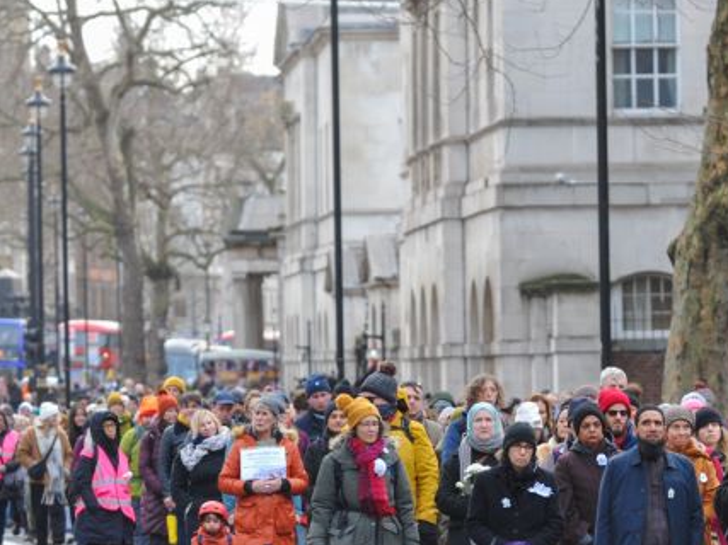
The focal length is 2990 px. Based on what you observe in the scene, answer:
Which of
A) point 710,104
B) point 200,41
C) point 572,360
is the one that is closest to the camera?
point 710,104

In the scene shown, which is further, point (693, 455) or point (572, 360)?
point (572, 360)

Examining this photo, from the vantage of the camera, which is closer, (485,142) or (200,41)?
(485,142)

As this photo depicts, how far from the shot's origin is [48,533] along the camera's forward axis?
37772 millimetres

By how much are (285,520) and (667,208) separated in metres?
30.9

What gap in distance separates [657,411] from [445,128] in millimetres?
40766

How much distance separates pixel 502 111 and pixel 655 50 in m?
2.90

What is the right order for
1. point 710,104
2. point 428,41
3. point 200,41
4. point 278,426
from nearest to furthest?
1. point 278,426
2. point 710,104
3. point 428,41
4. point 200,41

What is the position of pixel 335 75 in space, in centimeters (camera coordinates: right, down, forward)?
(-42, -283, 4298)

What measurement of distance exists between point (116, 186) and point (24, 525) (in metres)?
33.3

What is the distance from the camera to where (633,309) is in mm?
51218

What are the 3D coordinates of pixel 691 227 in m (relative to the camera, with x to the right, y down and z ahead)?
(3.18, -0.44, 29.04)

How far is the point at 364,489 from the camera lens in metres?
18.1

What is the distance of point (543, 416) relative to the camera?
22.6 m

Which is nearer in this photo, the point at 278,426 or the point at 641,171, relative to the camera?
the point at 278,426

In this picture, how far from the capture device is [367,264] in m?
69.5

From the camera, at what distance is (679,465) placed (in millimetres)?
16621

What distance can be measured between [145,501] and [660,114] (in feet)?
80.6

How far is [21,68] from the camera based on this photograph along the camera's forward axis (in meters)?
76.6

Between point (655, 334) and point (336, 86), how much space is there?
422 inches

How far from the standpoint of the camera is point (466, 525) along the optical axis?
1764 cm

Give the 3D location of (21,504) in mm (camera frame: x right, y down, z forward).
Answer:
(-4667, 3170, 40914)

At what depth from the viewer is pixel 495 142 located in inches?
2076
